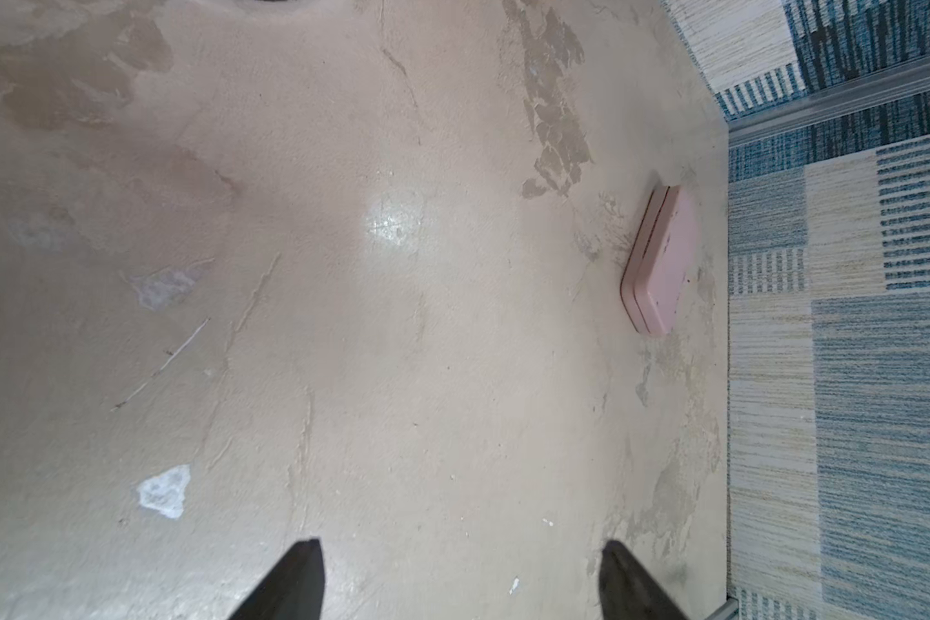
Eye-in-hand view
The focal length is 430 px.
1. What is the longest measurement of the flat pink case (centimeters)? Answer in JSON.
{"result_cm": 16.4}
2. So how far away from us is the flat pink case in this picture (centimeters)? Answer in JSON.
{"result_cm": 42.7}
